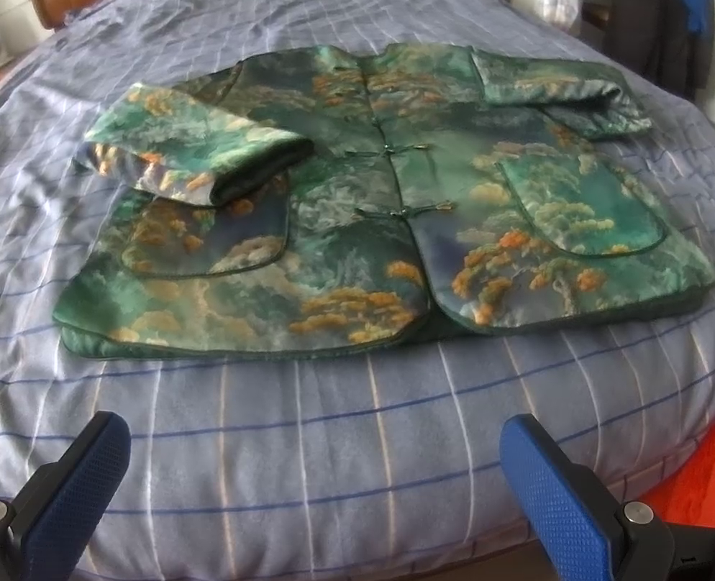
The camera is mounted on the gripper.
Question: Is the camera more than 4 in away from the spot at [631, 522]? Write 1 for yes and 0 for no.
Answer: 0

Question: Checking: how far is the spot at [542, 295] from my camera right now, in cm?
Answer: 30.6 cm

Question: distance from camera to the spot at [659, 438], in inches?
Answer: 11.5 in

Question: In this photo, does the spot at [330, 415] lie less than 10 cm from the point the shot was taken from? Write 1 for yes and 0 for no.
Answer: 0

